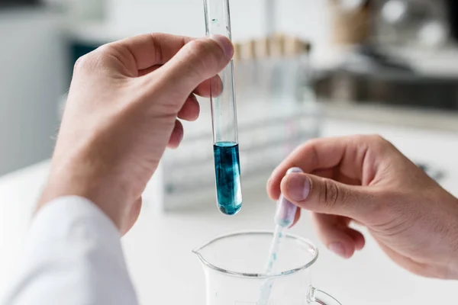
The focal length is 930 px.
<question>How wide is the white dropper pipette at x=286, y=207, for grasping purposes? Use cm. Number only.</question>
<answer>1.5</answer>
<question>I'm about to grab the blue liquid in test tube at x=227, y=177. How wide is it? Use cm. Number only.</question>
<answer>1.7</answer>
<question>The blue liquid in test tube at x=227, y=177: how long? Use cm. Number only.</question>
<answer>5.2</answer>
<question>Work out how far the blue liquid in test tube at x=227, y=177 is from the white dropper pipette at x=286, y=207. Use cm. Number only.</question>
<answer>5.8</answer>
